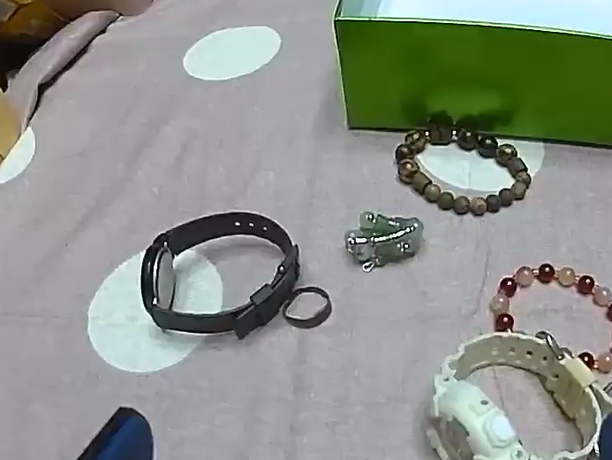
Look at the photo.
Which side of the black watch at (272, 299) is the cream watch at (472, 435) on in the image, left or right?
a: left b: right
b
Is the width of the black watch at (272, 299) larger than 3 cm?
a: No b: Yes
b
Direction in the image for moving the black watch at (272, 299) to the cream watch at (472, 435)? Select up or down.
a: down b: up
a
